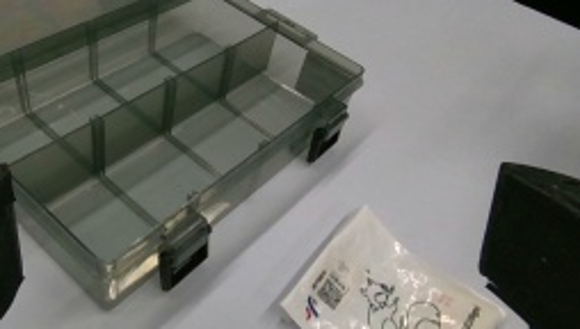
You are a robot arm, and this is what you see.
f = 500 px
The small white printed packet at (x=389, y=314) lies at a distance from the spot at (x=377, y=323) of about 0.8 centimetres.
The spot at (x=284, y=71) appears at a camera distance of 33.2 centimetres.
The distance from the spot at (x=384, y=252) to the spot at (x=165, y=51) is 19.4 centimetres.
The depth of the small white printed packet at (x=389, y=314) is 23.7 centimetres.
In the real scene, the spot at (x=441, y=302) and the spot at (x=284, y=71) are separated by 17.1 centimetres, point to point.
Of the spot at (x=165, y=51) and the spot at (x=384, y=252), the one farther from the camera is the spot at (x=165, y=51).
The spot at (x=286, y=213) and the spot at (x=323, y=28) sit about 19.9 centimetres from each other.
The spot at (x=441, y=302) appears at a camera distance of 24.9 centimetres.
